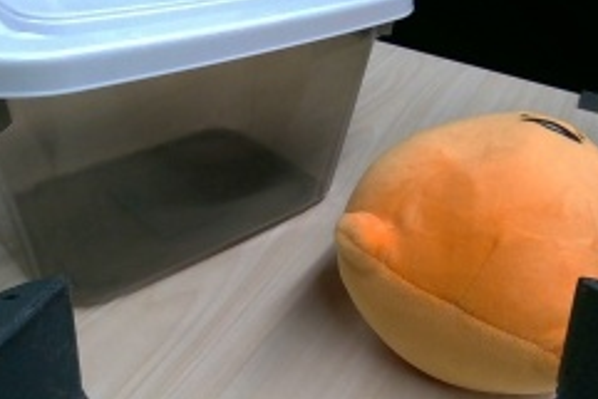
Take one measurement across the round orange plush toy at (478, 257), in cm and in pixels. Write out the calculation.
Real size: about 12.1 cm
Endpoints: (398, 350), (586, 136)
Size in pixels = sqrt((586 - 398)^2 + (350 - 136)^2) = 285 px
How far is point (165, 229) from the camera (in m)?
0.266
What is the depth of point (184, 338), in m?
0.256
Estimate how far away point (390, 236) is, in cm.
20.6
